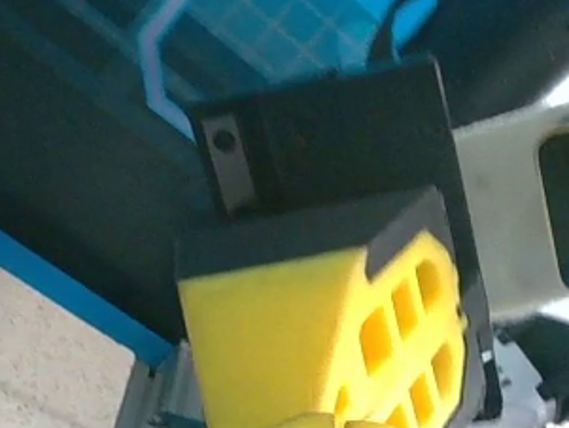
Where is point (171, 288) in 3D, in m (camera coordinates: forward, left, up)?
(0.803, 0.121, -0.080)

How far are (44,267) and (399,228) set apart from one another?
698 mm

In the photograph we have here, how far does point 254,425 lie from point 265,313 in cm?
1.8

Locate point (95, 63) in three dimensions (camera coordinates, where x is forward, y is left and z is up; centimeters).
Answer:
(69.5, 17.6, 14.1)

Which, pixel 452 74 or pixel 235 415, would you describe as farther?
pixel 452 74

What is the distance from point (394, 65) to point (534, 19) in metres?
0.08

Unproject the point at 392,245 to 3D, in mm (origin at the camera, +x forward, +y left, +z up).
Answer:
(132, -20, -6)

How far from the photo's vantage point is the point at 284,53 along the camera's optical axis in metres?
0.69

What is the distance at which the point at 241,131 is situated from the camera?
0.18 metres

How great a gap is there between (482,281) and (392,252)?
52 millimetres

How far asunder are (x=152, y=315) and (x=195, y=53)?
29.6 cm

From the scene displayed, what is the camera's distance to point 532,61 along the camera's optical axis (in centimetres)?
22.3

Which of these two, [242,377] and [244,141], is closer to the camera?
[242,377]

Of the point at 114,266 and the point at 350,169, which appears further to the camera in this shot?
the point at 114,266

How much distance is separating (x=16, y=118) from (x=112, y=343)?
0.785 ft

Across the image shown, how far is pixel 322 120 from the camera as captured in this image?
6.87 inches

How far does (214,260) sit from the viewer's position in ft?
0.46

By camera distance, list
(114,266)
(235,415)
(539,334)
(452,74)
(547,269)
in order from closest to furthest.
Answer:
(235,415)
(547,269)
(452,74)
(539,334)
(114,266)

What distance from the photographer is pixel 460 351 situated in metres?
0.15

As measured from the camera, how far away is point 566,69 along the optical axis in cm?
22.6

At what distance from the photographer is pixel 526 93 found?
0.745 feet

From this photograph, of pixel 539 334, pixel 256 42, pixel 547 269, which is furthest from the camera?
pixel 256 42

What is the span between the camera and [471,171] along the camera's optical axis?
6.80 inches
